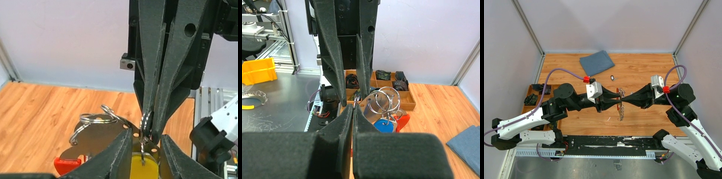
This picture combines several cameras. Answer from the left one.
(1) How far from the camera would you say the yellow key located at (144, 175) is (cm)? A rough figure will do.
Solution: 16 cm
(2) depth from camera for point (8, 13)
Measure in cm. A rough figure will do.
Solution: 83 cm
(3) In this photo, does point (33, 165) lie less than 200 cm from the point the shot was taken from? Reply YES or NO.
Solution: YES
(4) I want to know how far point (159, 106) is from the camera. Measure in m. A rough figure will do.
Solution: 0.15 m
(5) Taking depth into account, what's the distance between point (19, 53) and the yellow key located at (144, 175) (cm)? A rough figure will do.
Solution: 88 cm
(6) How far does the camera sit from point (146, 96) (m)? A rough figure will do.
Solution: 0.16 m
